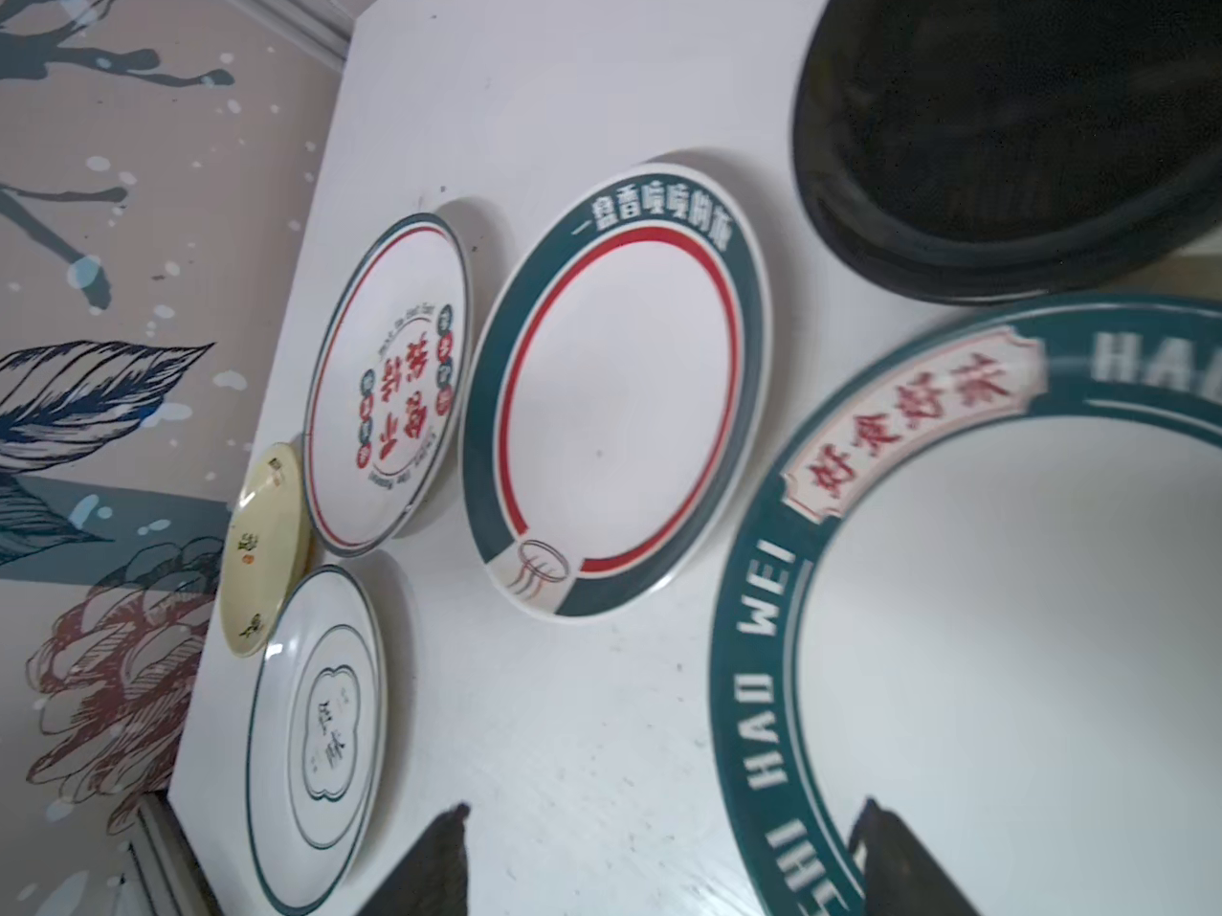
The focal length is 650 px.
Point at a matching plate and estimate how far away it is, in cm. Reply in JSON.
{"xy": [627, 334], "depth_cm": 28.7}
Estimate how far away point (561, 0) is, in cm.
37.7
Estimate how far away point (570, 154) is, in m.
0.341
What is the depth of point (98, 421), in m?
0.571
